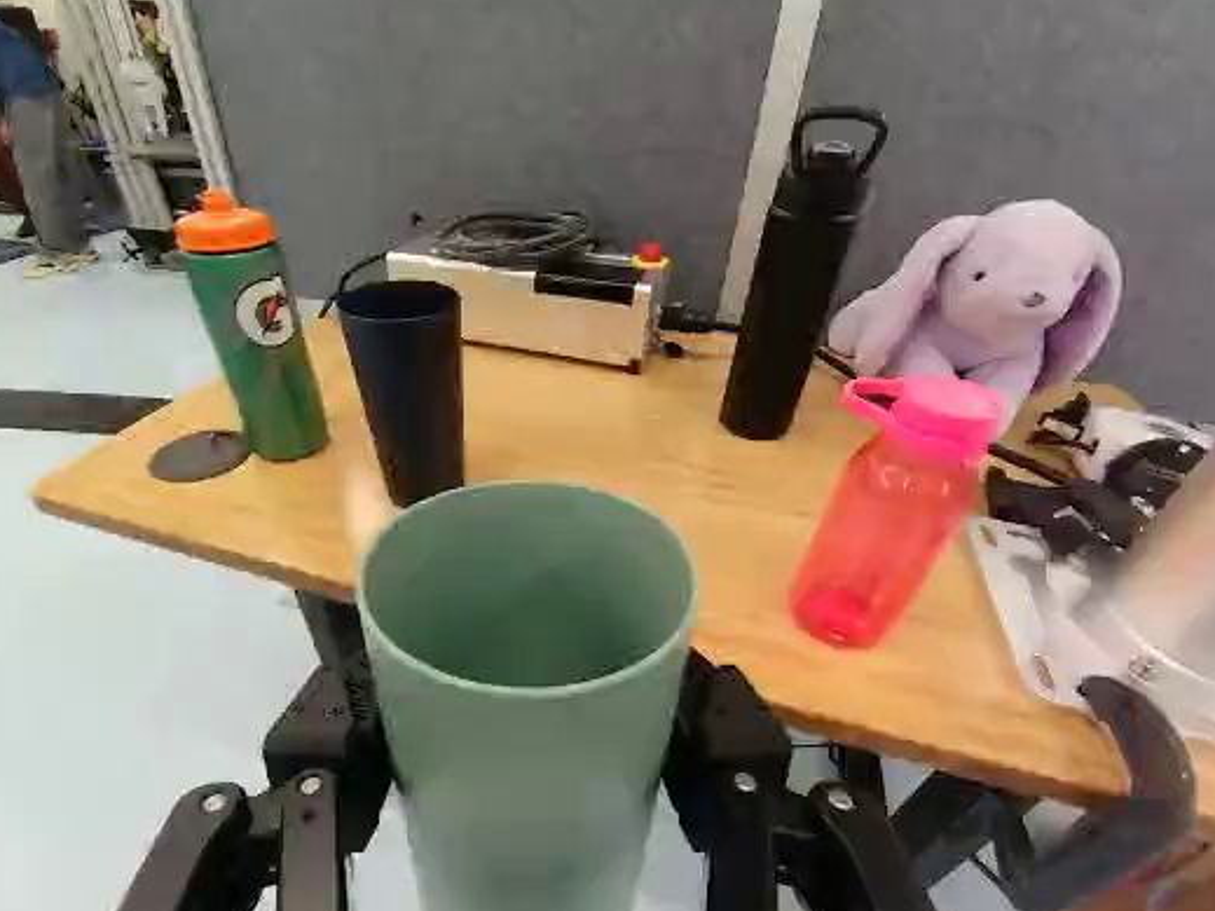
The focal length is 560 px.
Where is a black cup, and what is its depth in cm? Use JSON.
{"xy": [406, 385], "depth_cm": 38.4}
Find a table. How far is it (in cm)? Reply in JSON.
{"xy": [722, 572], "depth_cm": 41.4}
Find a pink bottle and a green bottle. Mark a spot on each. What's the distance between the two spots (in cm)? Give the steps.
Pink bottle: at (890, 528), depth ≈ 30.5 cm
Green bottle: at (258, 340), depth ≈ 43.7 cm
Offset in the image plane ≈ 43.7 cm
Depth offset = 43.7 − 30.5 = 13.2 cm
Straight-line distance = √(offset in the image plane² + depth offset²) = √(43.7² + 13.2²) = 45.7 cm
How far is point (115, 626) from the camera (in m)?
1.171
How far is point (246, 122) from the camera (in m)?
0.821
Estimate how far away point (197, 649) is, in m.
1.123
